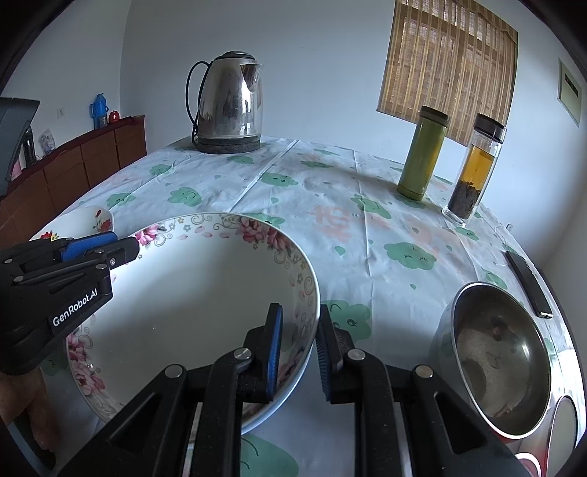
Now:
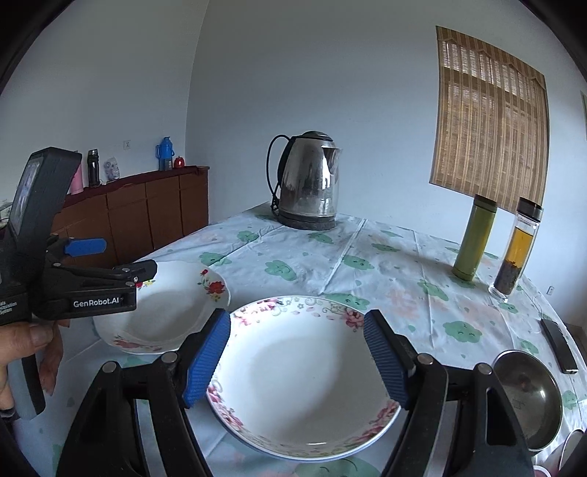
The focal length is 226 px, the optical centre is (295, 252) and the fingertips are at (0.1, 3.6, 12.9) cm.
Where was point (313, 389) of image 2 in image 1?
[195, 334]
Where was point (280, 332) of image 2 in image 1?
[164, 266]
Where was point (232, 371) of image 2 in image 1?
[106, 322]
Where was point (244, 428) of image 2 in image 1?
[102, 392]
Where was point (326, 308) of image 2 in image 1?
[217, 224]
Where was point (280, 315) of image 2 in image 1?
[164, 243]
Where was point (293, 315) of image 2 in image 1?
[179, 241]
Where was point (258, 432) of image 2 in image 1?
[120, 397]
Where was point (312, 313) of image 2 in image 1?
[202, 234]
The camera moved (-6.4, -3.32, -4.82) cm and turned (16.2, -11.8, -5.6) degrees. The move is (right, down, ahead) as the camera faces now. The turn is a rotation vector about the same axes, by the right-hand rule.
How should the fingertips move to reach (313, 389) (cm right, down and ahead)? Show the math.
Same point in image 1: (195, 334)
Lens distortion: too large to triangulate
Depth by eye: about 17.5 cm
Right of the camera: about 1.6 cm
Down from the camera: about 12.3 cm
Offset = (right, down, depth) - fingertips = (1.6, 12.3, 17.5) - (0.1, 3.6, 12.9) = (1.5, 8.7, 4.6) cm
Would the fingertips close on that exact spot? no
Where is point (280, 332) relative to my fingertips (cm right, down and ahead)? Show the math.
Same point in image 1: (164, 266)
Lens distortion: too large to triangulate
Depth by eye: about 23.0 cm
Right of the camera: about -1.6 cm
Down from the camera: about 8.6 cm
Offset = (right, down, depth) - fingertips = (-1.6, 8.6, 23.0) - (0.1, 3.6, 12.9) = (-1.7, 5.0, 10.1) cm
Would the fingertips close on that exact spot? no
